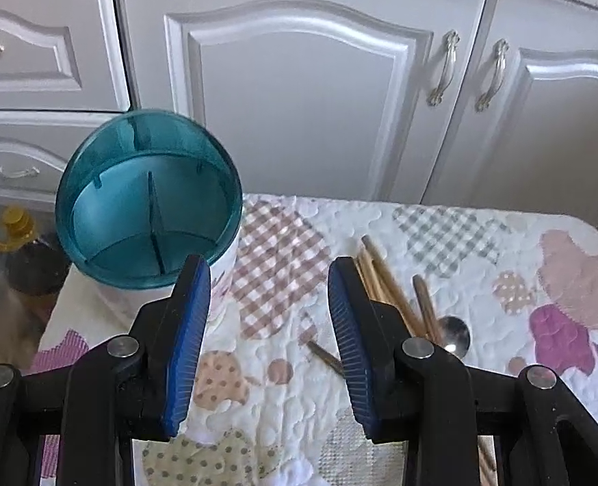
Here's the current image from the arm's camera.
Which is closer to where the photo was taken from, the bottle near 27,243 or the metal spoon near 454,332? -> metal spoon
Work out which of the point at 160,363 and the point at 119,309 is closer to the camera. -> point at 160,363
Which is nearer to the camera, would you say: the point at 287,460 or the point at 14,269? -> point at 287,460
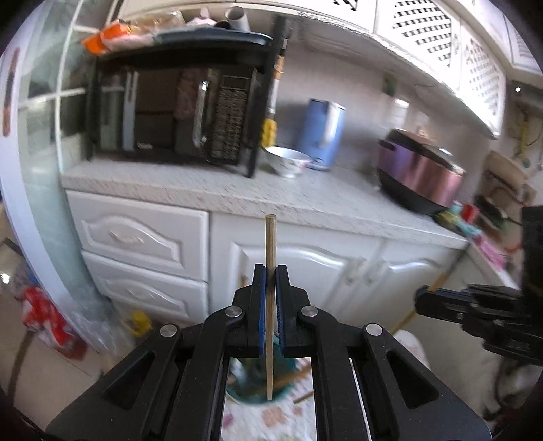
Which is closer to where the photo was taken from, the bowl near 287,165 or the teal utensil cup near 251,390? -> teal utensil cup
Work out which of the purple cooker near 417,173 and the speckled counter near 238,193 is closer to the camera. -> speckled counter
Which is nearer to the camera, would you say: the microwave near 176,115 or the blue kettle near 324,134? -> microwave
